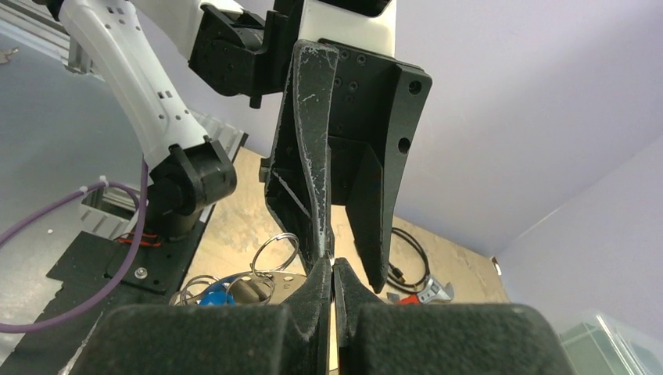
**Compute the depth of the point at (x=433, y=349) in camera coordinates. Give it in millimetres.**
about 31 mm

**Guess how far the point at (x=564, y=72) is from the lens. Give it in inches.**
about 24.6 in

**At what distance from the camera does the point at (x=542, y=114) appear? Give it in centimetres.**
about 67.7 cm

